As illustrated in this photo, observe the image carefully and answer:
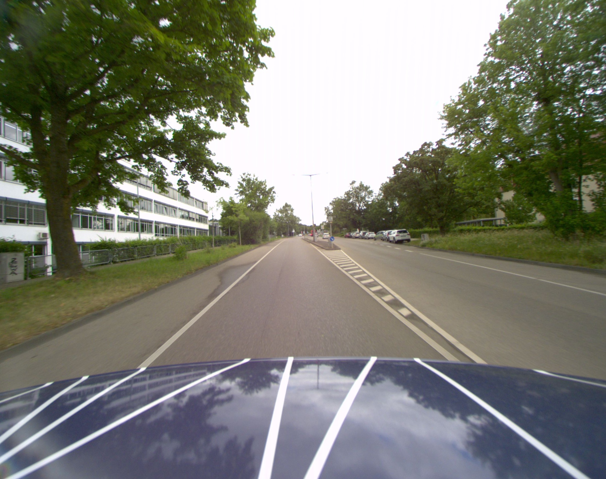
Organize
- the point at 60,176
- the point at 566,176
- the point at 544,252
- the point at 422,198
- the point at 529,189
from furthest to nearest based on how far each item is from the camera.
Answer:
the point at 422,198, the point at 529,189, the point at 566,176, the point at 544,252, the point at 60,176

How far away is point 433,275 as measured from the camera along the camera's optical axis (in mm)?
9436

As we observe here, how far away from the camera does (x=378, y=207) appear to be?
7152 centimetres

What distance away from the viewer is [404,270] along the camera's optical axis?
10.6 metres

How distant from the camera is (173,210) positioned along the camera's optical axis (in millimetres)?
48070

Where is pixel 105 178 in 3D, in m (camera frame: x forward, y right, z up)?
(9.20, -7.78, 2.39)

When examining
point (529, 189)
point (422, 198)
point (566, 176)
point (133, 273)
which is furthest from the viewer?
point (422, 198)

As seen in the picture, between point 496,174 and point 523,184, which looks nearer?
point 523,184

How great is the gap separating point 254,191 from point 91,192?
32.6m

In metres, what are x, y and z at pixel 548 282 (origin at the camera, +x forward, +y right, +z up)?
(7.80, 7.32, -1.28)

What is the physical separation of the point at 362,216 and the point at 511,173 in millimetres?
54095

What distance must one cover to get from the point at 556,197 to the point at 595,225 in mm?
1934

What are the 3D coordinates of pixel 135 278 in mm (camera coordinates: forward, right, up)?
(8209, -5783, -1336)

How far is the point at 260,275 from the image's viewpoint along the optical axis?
33.1 ft

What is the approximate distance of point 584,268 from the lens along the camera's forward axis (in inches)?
363

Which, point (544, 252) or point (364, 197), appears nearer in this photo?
point (544, 252)

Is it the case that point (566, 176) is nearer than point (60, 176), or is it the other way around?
point (60, 176)

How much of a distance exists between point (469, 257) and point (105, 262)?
21646mm

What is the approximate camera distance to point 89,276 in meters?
7.72

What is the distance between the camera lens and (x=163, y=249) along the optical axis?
20654 millimetres

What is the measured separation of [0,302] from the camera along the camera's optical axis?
5.02 metres

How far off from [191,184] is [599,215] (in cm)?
1927

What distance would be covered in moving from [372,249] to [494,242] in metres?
8.57
